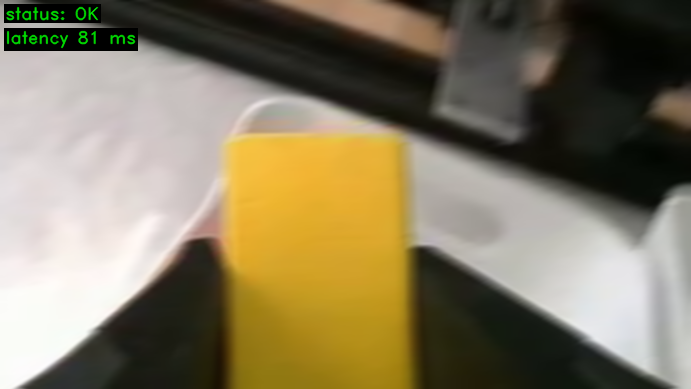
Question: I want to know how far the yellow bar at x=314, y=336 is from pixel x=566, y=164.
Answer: 35.3 centimetres

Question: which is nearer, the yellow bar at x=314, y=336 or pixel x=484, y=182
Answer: the yellow bar at x=314, y=336

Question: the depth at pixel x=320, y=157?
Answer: 10.0 centimetres

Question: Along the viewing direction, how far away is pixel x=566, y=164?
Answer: 42.4 centimetres

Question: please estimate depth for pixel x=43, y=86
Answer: 36.3 centimetres

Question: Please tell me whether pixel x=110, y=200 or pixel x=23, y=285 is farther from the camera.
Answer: pixel x=110, y=200

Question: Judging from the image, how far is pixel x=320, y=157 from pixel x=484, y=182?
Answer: 17.4 centimetres

